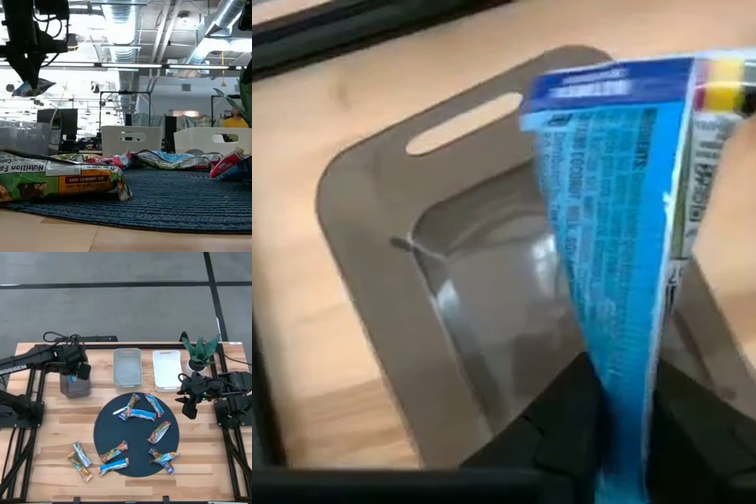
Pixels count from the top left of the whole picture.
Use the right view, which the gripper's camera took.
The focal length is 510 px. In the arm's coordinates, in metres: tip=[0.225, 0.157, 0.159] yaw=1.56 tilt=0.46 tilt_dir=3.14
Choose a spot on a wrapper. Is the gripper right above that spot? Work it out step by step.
Wrapper: pixel (619, 377)
Where the gripper would land: (593, 356)
Gap right in the image ≈ -0.002 m
Gap up in the image ≈ 0.001 m
Image right, in the arm's axes = (cos(yaw), sin(yaw)) = (cos(1.56), sin(1.56)) = (0.011, 1.000)
Image up, in the arm's axes = (-sin(yaw), cos(yaw)) = (-1.000, 0.011)
Move = gap right × image right + gap up × image up = -0.002 × (0.011, 1.000) + 0.001 × (-1.000, 0.011) = (-0.001, -0.002) m
New position = tip + move = (0.225, 0.157) + (-0.001, -0.002) = (0.224, 0.155) m
Length of the move = √((-0.001)² + (-0.002)²) = 0.002 m
Lined up (within 0.02 m)? 0.002 < 0.02, so yes
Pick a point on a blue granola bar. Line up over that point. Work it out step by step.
Blue granola bar: pixel (630, 222)
Where the gripper would land: (593, 356)
Gap right in the image ≈ -0.001 m
Gap up in the image ≈ 0.026 m
Image right, in the arm's axes = (cos(yaw), sin(yaw)) = (cos(1.56), sin(1.56)) = (0.011, 1.000)
Image up, in the arm's axes = (-sin(yaw), cos(yaw)) = (-1.000, 0.011)
Move = gap right × image right + gap up × image up = -0.001 × (0.011, 1.000) + 0.026 × (-1.000, 0.011) = (-0.026, -0.001) m
New position = tip + move = (0.225, 0.157) + (-0.026, -0.001) = (0.199, 0.156) m
Length of the move = √((-0.026)² + (-0.001)²) = 0.026 m
Lined up before the move (within 0.02 m)? 0.026 ≥ 0.02, so no
